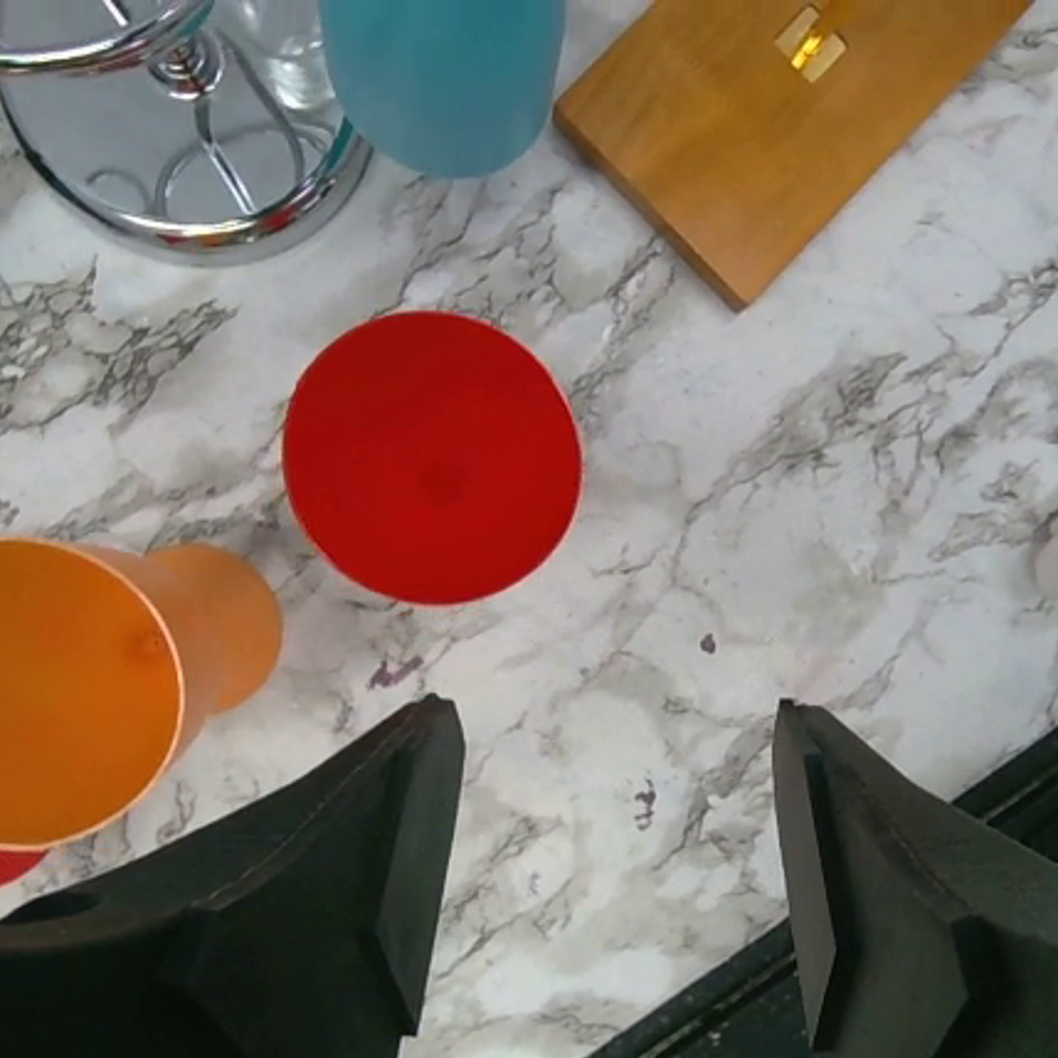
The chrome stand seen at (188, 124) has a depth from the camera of 38.5 centimeters.
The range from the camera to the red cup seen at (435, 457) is 28.2 centimeters.
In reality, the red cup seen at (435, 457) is 8.1 centimeters wide.
